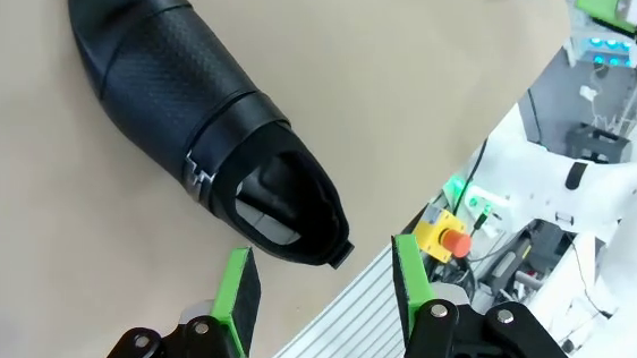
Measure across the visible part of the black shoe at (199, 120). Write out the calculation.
Physical size ≈ 8.2 cm
Edge pixels: (154, 159), (249, 79)
Apparent size = sqrt((249 - 154)^2 + (159 - 79)^2) = 124 px
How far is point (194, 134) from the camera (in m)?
0.24
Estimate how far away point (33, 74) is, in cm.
23.7
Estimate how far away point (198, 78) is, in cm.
24.4
